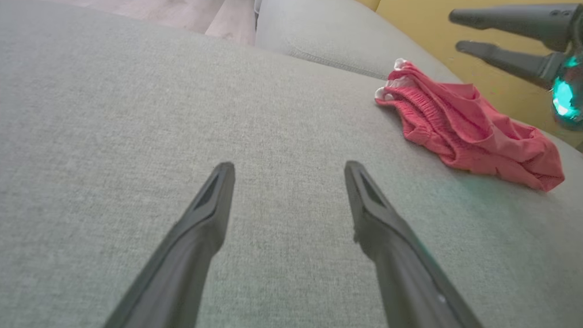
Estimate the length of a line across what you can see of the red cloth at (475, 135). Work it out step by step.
Physical span ≈ 20.8 cm
Opposite edges: (388, 78), (554, 186)
Apparent span = √((554 − 388)² + (186 − 78)²) = 198 px
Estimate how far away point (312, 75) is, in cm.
36.4
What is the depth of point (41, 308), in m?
0.112
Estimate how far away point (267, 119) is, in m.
0.248
